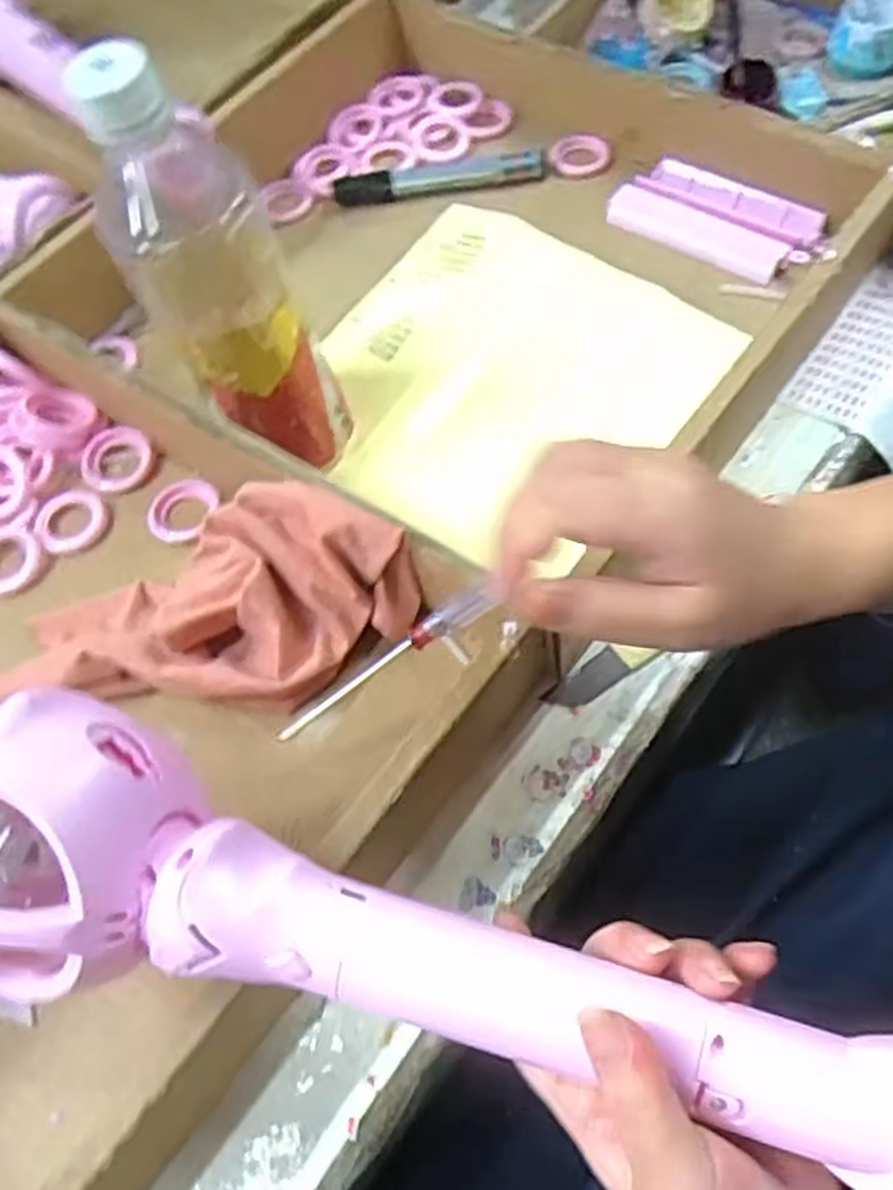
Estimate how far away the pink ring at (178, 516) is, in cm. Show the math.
Opposite edges: (202, 480), (159, 541)
True size ~ 3.9 cm
Apparent size = sqrt((202 - 159)**2 + (541 - 480)**2) = 75 px
Focal length ~ 850 px
Distance = focal length * true size / apparent size = 850 * 3.9 / 75 = 44.2 cm
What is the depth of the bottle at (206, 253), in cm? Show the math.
Opposite edges: (83, 50), (330, 469)
True size ~ 21.6 cm
Apparent size = sqrt((330 - 83)**2 + (469 - 50)**2) = 486 px
Distance = focal length * true size / apparent size = 850 * 21.6 / 486 = 37.8 cm
